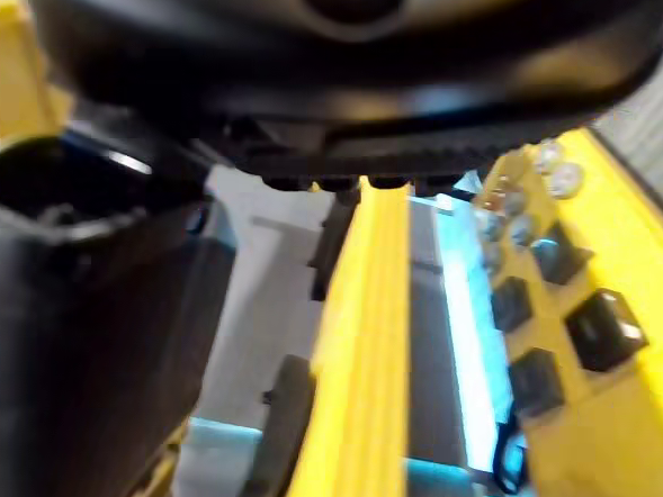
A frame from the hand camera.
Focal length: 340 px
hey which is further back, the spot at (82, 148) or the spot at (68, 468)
the spot at (68, 468)
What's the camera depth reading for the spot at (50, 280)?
70 mm
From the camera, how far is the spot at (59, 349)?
76 mm
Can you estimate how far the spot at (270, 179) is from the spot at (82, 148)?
34 mm
